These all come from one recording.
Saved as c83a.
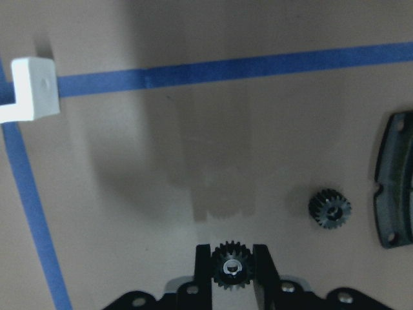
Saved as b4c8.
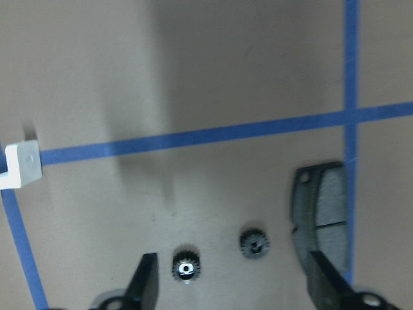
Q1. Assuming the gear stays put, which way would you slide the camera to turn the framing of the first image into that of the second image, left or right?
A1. right

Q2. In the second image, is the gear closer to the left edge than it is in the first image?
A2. yes

